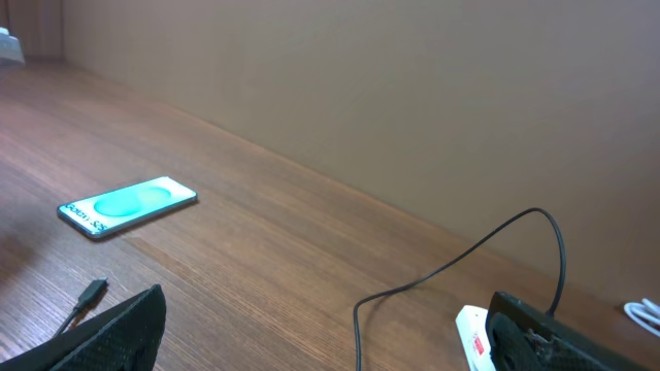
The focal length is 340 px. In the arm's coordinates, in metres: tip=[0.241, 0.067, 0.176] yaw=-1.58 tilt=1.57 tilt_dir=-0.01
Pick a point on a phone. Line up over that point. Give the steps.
Phone: at (106, 212)
Going straight down, the gripper lands: below the picture
Gap right in the picture ≈ -0.206 m
Gap up in the picture ≈ 0.255 m
Picture right, in the arm's axes = (cos(yaw), sin(yaw)) = (cos(-1.58), sin(-1.58)) = (-0.009, -1.000)
Picture up, in the arm's axes = (-sin(yaw), cos(yaw)) = (1.000, -0.009)
Move = gap right × picture right + gap up × picture up = -0.206 × (-0.009, -1.000) + 0.255 × (1.000, -0.009) = (0.257, 0.204) m
New position = tip + move = (0.241, 0.067) + (0.257, 0.204) = (0.498, 0.271) m
Distance to move = √(0.257² + 0.204²) = 0.328 m
Already lined up (within 0.02 m)? 0.328 ≥ 0.02, so no
